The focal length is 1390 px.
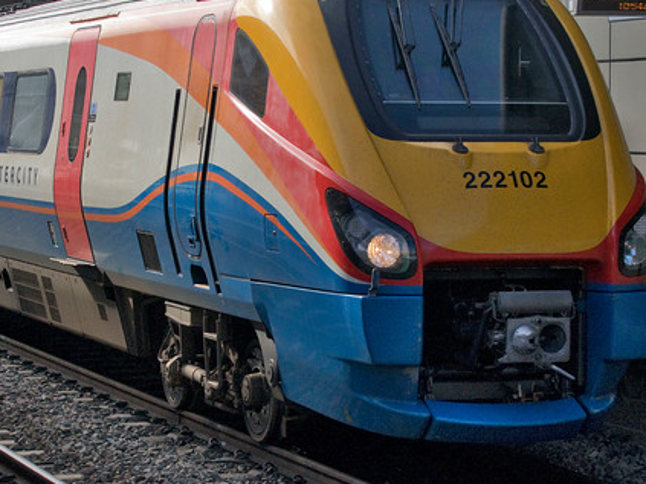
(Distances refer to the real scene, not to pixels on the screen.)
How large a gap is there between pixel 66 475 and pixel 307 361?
1.72m

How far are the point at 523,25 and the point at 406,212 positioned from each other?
5.17ft

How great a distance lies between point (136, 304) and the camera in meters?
9.68

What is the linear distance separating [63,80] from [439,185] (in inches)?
163

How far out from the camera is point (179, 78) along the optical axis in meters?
8.50

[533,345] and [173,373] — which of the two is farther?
[173,373]

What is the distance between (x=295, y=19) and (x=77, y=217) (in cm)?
313

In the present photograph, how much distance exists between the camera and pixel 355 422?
23.4 feet

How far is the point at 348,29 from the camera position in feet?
24.4

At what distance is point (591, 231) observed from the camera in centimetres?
742

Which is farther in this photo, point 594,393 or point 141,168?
point 141,168

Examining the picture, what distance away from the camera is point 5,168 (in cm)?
1131

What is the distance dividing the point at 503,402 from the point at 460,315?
501 millimetres

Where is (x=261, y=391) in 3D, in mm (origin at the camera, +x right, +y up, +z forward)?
(-352, -859, 7999)

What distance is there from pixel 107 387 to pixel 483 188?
4.11 m

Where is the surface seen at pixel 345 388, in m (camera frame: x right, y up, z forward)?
(0.11, -0.74, 7.09)

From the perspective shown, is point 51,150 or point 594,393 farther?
point 51,150

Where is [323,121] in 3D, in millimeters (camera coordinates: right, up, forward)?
(-1, 616, 7111)

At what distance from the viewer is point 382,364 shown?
272 inches

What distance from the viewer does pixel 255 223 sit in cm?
752

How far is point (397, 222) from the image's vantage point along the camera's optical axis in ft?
22.9
